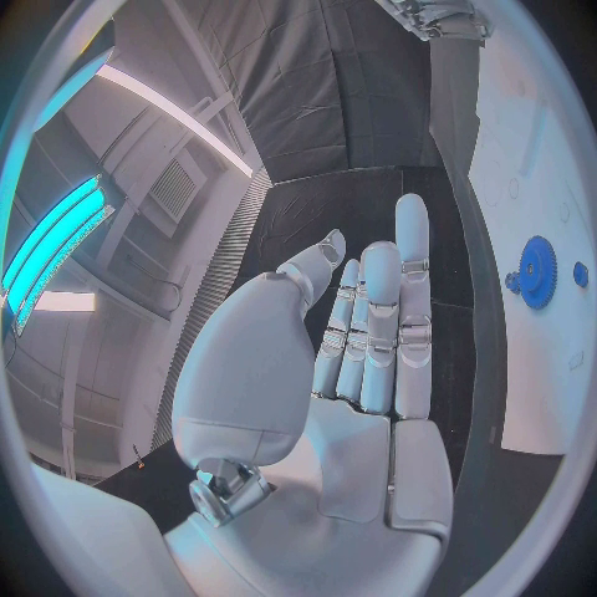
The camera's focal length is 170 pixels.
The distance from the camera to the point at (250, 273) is 113 centimeters.
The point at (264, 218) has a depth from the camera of 127 centimeters.
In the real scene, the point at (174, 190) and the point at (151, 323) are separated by 125 centimeters, point to point.
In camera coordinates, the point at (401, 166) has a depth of 93 centimeters.
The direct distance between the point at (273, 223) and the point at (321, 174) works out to 49 centimeters.
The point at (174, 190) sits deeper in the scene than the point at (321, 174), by 33 centimeters.
